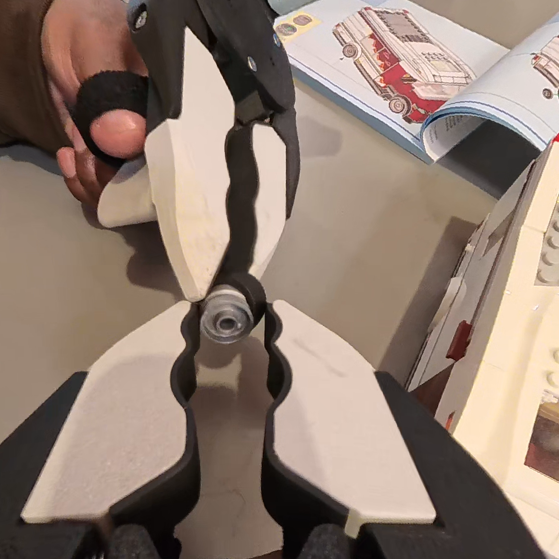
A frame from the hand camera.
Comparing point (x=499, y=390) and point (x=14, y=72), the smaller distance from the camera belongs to point (x=499, y=390).
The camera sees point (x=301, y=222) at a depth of 249mm.
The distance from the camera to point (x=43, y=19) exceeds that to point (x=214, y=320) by 82mm.
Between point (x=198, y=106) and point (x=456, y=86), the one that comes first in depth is point (x=198, y=106).
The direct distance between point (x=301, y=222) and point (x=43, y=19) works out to 176mm.
